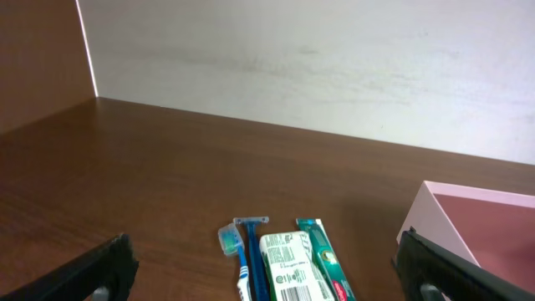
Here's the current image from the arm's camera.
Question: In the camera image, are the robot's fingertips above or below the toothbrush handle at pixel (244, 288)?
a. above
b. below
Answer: a. above

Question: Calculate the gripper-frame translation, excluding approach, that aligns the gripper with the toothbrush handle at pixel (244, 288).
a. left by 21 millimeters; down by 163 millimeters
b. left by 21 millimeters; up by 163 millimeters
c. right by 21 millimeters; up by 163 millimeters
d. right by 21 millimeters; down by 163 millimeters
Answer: a. left by 21 millimeters; down by 163 millimeters

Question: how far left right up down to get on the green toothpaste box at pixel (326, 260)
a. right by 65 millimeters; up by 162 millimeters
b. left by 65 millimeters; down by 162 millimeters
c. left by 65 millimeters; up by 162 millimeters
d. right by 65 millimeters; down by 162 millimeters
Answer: d. right by 65 millimeters; down by 162 millimeters

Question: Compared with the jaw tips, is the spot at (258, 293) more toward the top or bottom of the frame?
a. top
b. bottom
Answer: b. bottom

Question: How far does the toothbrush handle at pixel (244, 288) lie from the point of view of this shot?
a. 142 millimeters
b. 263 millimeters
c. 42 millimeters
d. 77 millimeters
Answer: b. 263 millimeters

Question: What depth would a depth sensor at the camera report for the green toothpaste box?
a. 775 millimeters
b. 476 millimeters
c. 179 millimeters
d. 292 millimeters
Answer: d. 292 millimeters

